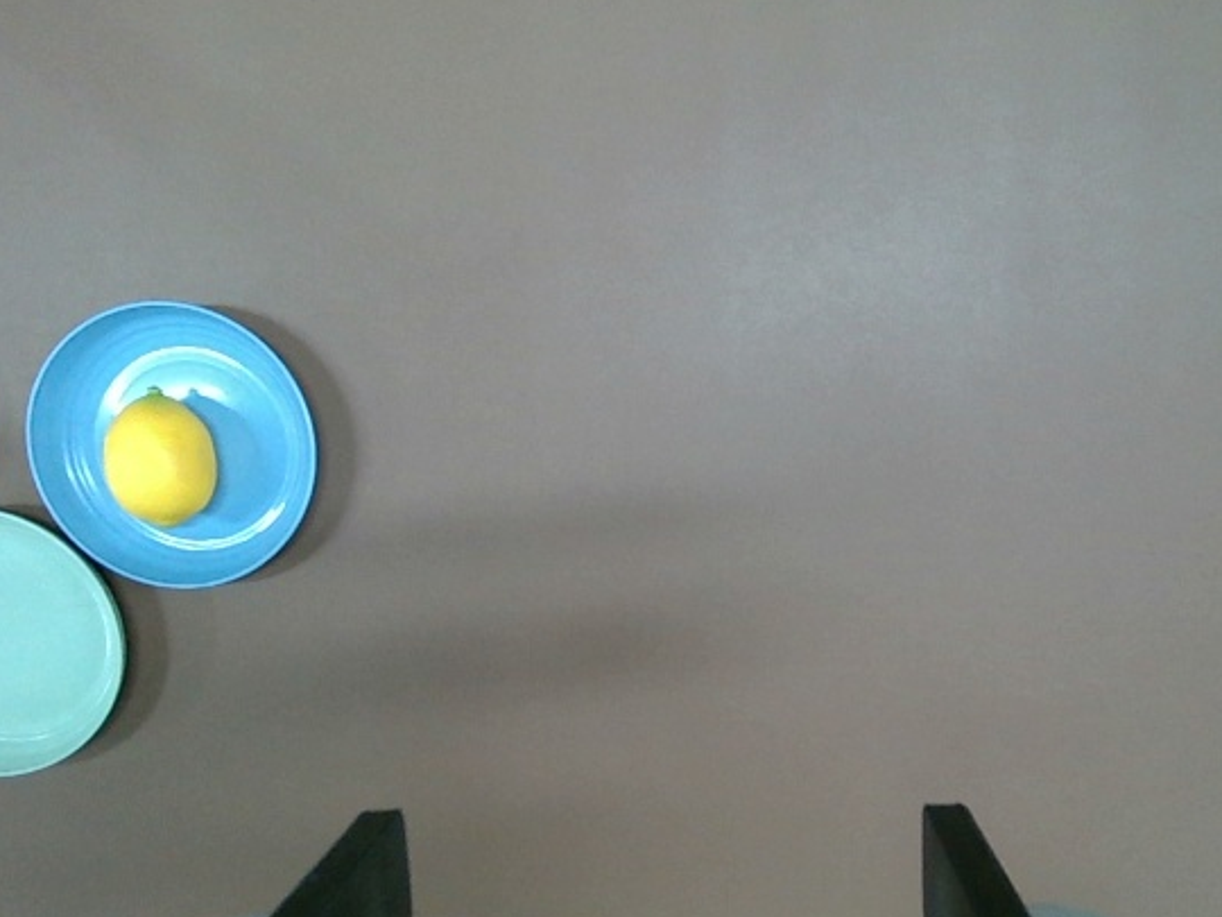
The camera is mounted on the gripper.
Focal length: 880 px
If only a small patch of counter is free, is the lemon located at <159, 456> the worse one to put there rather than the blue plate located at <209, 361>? no
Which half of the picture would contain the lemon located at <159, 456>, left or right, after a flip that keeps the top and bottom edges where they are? right
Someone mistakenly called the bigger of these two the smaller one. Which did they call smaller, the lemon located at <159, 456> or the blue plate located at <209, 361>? the blue plate
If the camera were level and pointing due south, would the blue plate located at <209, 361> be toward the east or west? east
